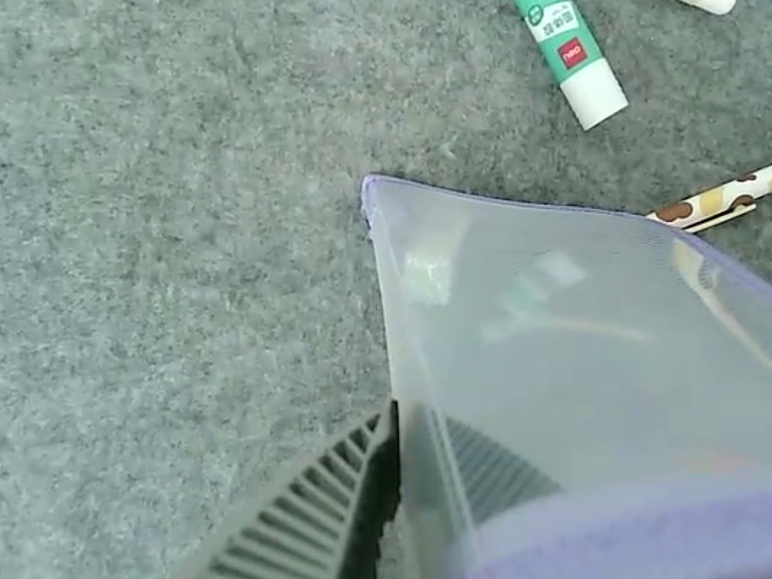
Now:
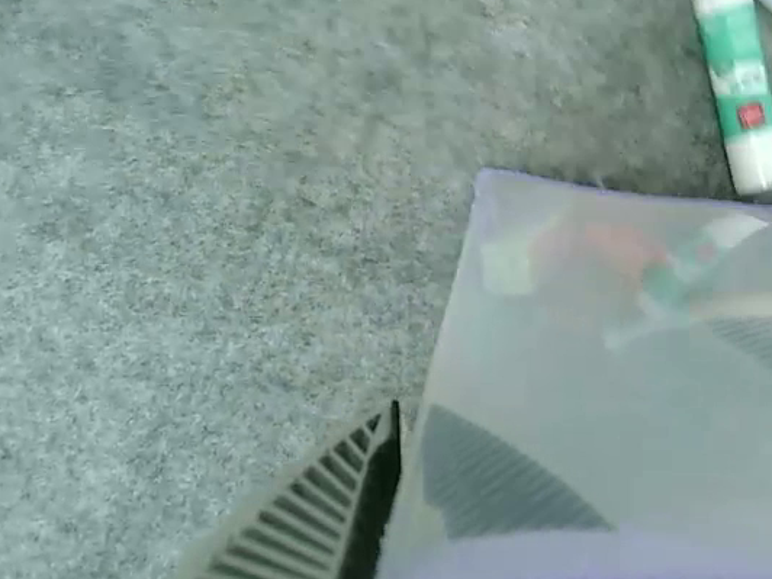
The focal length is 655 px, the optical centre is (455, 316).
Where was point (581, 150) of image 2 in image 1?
[423, 127]
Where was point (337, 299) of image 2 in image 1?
[226, 324]
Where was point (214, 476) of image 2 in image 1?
[147, 520]
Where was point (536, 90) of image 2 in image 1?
[365, 81]
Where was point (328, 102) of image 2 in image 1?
[168, 140]
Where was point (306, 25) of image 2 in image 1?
[128, 74]
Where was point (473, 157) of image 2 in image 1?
[322, 158]
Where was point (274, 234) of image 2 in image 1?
[150, 276]
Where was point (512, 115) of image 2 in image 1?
[349, 110]
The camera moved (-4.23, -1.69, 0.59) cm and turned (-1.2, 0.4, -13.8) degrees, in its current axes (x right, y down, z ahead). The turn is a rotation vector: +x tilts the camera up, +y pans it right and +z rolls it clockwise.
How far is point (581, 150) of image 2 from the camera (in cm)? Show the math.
In image 1: (423, 127)
Lens distortion: small
Without the rotation = (423, 127) rotated by (1.2, -0.4, 13.8) degrees = (466, 109)
Parallax in x = 466 - 581 = -115 px
Pixels from centre = 466 - 455 = 11 px
Depth = (focal length * move right - pixels from centre * move ahead) / parallax = (655 * (-4.23) - 11 * 0.59) / (-115) = (-2770.65 - 6.49) / (-115) = -2777.14 / (-115) = 24.1 cm
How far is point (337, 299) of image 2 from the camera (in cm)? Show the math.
In image 1: (226, 324)
Lens distortion: small
Without the rotation = (226, 324) rotated by (1.2, -0.4, 13.8) degrees = (227, 255)
Parallax in x = 227 - 337 = -110 px
Pixels from centre = 227 - 455 = -228 px
Depth = (focal length * move right - pixels from centre * move ahead) / parallax = (655 * (-4.23) - (-228) * 0.59) / (-110) = (-2770.65 - (-134.52)) / (-110) = -2636.13 / (-110) = 24.0 cm
